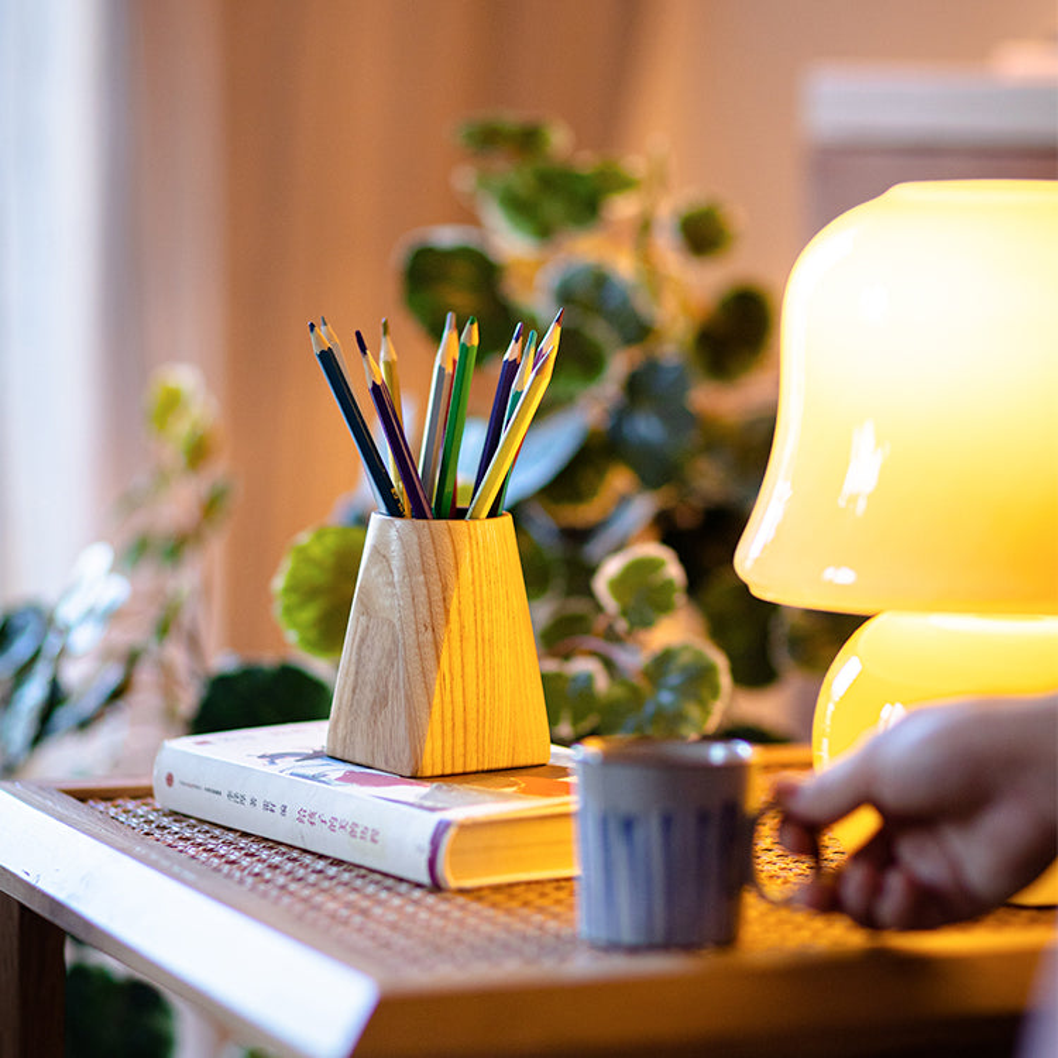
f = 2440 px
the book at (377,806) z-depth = 35.9 inches
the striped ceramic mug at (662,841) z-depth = 31.6 inches
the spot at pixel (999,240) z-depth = 36.2 inches
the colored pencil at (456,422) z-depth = 39.2 inches
